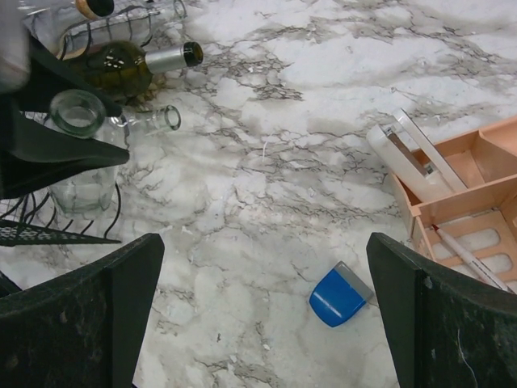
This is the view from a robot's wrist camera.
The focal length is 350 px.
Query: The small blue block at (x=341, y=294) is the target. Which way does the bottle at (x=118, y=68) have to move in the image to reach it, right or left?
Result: Right.
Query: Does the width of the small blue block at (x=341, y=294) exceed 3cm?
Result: Yes.
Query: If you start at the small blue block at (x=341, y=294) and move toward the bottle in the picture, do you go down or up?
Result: Up.
